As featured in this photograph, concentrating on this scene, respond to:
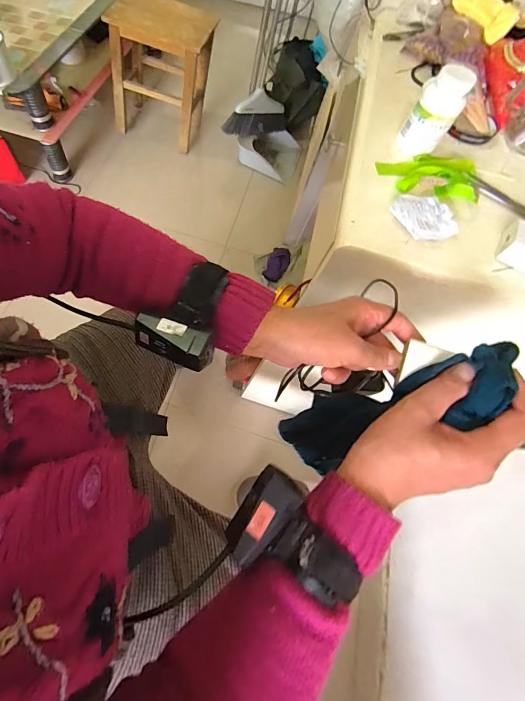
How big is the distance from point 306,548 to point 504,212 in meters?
0.453

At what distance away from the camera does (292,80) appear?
1.317 m

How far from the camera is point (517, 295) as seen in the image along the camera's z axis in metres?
0.445

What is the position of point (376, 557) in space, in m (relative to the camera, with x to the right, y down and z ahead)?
(0.075, 0.139, 0.303)

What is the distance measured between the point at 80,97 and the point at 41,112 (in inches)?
8.08

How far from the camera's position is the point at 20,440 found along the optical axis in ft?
0.635

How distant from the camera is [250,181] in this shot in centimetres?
148.7

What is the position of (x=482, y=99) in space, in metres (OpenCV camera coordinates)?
(0.314, -0.373, 0.524)

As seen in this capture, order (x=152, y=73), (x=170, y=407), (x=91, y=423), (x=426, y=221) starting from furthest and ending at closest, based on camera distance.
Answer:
(x=152, y=73) → (x=170, y=407) → (x=426, y=221) → (x=91, y=423)

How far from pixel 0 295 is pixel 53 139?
1161 millimetres

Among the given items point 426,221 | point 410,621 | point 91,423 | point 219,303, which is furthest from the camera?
point 410,621

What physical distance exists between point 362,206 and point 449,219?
0.094 m

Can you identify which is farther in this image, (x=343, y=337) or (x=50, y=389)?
(x=343, y=337)

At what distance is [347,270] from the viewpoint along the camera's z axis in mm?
460

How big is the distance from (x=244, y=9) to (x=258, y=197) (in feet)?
5.211

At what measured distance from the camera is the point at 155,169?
1.490m

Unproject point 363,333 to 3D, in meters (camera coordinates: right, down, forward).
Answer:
(0.084, -0.023, 0.339)

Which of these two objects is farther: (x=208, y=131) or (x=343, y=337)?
(x=208, y=131)

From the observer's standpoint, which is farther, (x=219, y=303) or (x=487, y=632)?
(x=487, y=632)

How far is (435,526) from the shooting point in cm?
88.7

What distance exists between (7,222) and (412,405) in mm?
327

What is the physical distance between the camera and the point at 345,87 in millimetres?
965

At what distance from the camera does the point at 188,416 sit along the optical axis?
1094 mm
